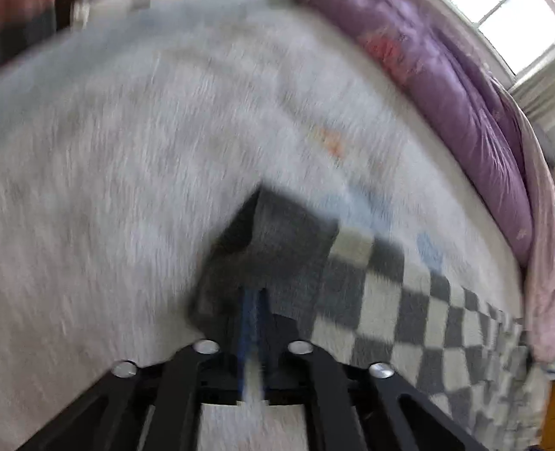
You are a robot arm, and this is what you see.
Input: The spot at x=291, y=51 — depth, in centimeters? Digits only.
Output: 26.4
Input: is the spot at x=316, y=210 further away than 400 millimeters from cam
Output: no
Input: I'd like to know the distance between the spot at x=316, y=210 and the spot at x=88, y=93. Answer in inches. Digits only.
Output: 7.4
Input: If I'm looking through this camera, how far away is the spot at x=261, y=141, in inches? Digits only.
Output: 7.4
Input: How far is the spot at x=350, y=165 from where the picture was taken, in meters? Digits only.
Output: 0.231
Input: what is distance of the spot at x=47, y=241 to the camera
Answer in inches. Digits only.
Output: 3.8
